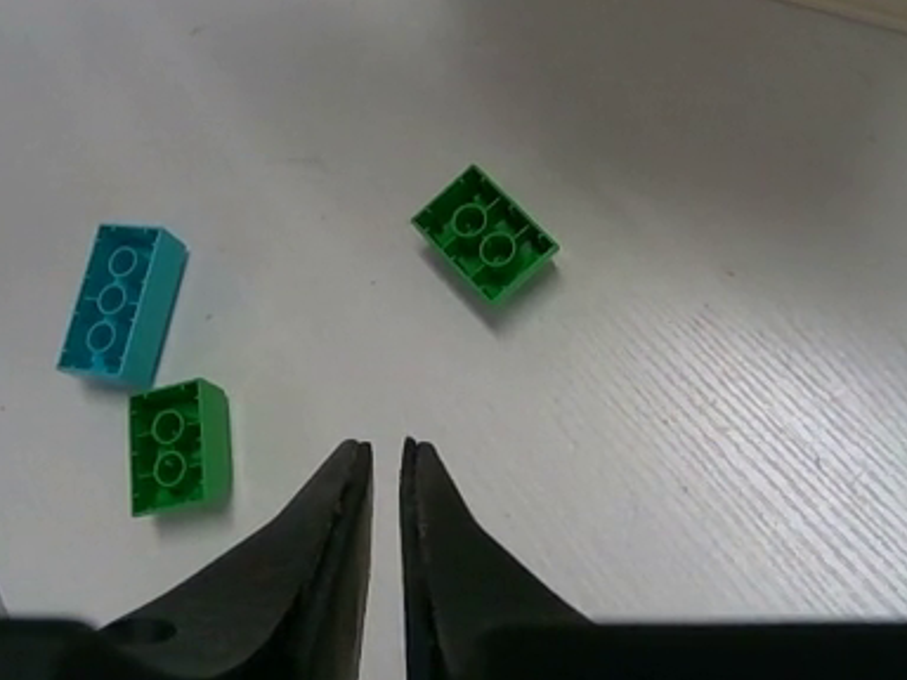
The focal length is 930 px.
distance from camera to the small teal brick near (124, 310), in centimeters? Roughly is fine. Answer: 37 centimeters
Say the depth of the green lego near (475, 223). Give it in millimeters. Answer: 342 millimeters
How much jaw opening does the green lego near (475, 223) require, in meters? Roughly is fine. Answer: 0.03 meters
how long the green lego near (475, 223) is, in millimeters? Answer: 46 millimeters
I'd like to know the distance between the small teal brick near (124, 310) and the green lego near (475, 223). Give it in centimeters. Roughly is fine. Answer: 15 centimeters
